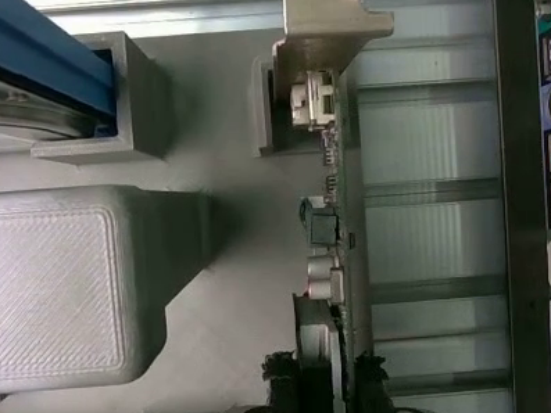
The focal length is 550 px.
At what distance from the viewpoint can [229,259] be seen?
8.60 inches

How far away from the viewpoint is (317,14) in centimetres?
9.4

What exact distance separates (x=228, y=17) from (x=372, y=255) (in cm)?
11.3

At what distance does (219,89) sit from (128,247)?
0.489ft

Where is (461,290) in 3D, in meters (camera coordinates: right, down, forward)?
(0.076, 0.034, 0.221)

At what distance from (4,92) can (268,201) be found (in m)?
0.116

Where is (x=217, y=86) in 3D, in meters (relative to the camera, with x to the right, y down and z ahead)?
(-0.023, -0.047, 0.217)

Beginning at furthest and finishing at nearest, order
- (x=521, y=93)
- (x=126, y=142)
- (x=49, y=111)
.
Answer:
1. (x=521, y=93)
2. (x=126, y=142)
3. (x=49, y=111)

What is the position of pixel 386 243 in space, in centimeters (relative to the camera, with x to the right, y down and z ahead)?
(4.5, 1.5, 22.2)

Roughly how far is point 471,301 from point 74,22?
197mm

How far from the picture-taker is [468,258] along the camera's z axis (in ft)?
0.722

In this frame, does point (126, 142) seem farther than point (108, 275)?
Yes

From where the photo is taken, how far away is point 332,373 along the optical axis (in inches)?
5.35

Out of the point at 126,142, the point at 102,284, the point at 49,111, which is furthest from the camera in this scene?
the point at 126,142

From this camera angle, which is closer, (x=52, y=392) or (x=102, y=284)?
(x=102, y=284)

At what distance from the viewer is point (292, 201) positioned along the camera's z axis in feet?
0.714

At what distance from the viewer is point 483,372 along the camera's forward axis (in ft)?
0.726

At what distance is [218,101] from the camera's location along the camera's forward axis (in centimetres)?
21.7

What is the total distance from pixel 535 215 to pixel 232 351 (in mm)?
129

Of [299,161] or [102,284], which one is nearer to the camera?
[102,284]

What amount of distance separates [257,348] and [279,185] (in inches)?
2.61

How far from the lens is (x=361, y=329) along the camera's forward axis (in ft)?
0.722

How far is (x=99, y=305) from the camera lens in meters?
0.076
